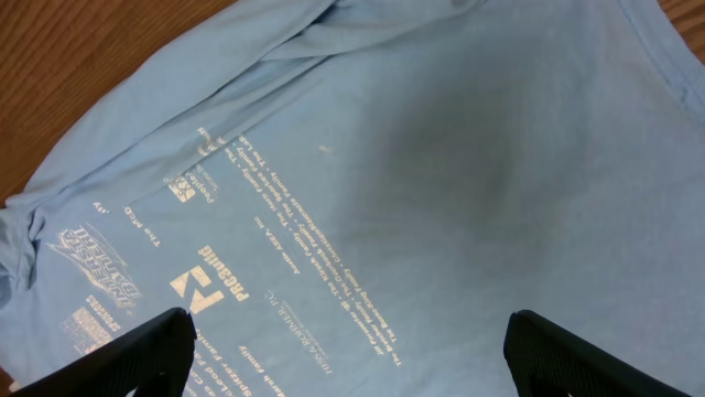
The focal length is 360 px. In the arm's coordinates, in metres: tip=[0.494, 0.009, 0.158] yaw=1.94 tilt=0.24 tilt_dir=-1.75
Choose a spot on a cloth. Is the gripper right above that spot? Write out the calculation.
Cloth: at (370, 172)
Going straight down, the gripper lands at: (399, 179)
Offset right in the picture ≈ -0.021 m
Offset up in the picture ≈ 0.004 m
Picture right, in the arm's axes = (cos(yaw), sin(yaw)) = (cos(1.94), sin(1.94)) = (-0.361, 0.933)
Picture up, in the arm's axes = (-sin(yaw), cos(yaw)) = (-0.933, -0.361)
Move = offset right × picture right + offset up × picture up = -0.021 × (-0.361, 0.933) + 0.004 × (-0.933, -0.361) = (0.004, -0.021) m
Target = tip + move = (0.494, 0.009) + (0.004, -0.021) = (0.498, -0.012) m
Length of the move = √(0.004² + (-0.021)²) = 0.021 m
Lined up (within 0.02 m)? 0.021 ≥ 0.02, so no
